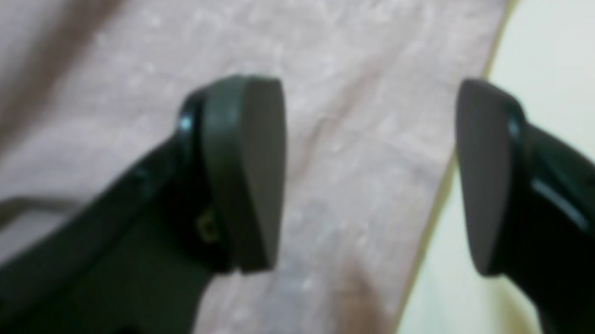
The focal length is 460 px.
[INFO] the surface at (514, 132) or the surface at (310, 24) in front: surface at (514, 132)
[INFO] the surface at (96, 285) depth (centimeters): 6.8
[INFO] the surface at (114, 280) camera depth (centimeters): 7.2
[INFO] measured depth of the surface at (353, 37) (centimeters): 17.1
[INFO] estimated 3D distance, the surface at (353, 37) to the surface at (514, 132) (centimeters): 10.4
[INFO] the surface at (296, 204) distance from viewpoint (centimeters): 17.0
